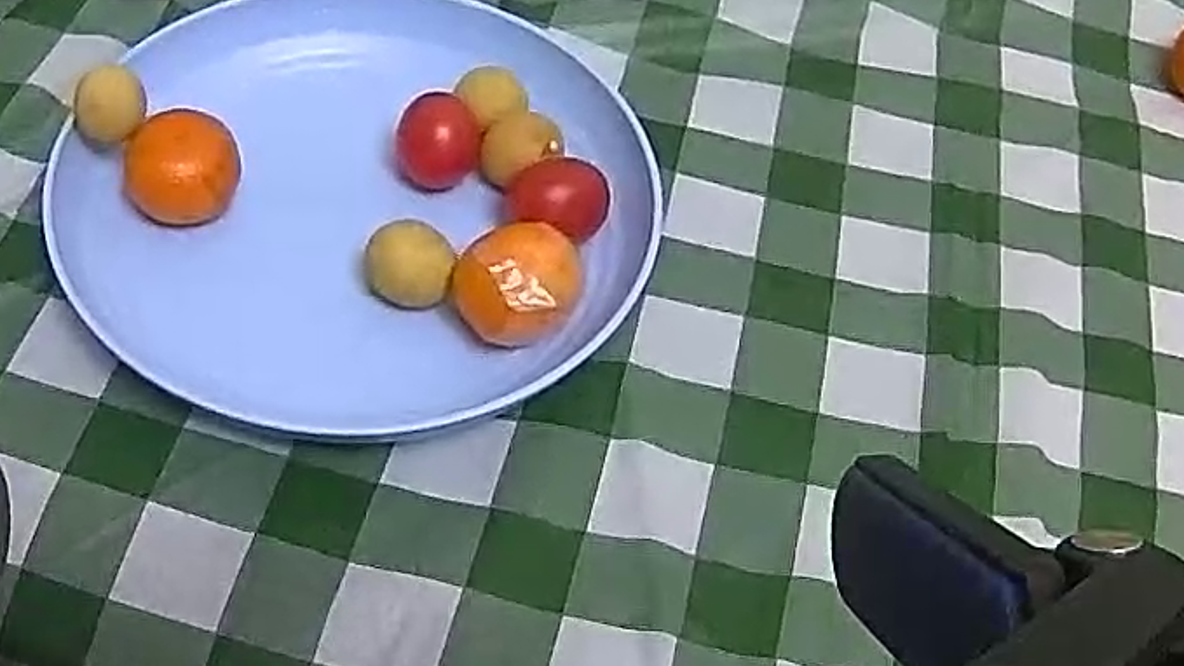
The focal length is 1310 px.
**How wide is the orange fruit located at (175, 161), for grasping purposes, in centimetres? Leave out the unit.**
3.8

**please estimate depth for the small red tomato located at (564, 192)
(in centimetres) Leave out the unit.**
41.6

